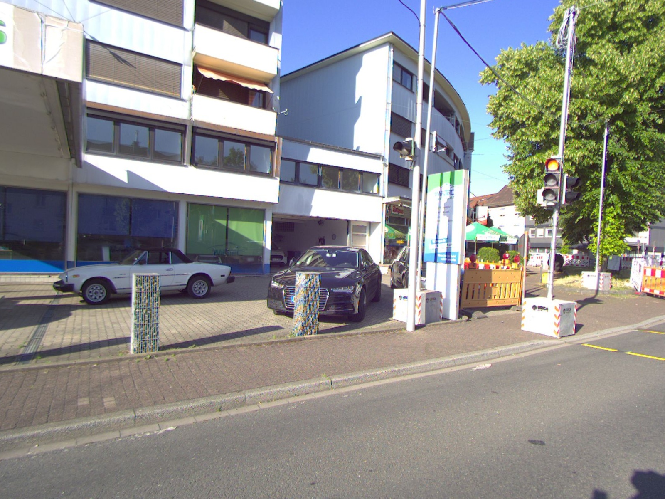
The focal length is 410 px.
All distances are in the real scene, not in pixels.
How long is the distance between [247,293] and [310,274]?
526 centimetres

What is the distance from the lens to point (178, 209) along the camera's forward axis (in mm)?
16351

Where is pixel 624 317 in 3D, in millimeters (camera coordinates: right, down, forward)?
(7074, 1592, 9824)

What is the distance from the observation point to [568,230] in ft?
98.1

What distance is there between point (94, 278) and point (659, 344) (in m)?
11.2

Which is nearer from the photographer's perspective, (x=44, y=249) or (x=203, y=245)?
(x=44, y=249)

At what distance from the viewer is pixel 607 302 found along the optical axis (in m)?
12.0

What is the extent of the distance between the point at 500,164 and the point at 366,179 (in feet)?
23.1

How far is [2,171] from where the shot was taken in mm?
12971

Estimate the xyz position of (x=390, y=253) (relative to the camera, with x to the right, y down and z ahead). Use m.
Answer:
(3.17, 0.23, 22.53)

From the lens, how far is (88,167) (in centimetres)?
1410

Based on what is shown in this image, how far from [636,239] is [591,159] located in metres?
51.9

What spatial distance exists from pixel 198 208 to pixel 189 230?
3.04 ft

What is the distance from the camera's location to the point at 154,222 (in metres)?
16.0

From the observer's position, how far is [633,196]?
1602cm

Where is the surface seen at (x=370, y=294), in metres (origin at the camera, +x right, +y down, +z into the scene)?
(1.01, 1.15, 10.81)

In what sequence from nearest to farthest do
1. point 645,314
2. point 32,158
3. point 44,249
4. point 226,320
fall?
point 226,320 < point 645,314 < point 32,158 < point 44,249

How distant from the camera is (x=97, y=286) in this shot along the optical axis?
9317 millimetres

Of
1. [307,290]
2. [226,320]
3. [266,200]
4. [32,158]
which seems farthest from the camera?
[266,200]

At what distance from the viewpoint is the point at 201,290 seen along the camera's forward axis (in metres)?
10.6

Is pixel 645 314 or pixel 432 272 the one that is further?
pixel 645 314

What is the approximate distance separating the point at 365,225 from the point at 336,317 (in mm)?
14121

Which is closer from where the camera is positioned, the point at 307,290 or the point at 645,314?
the point at 307,290
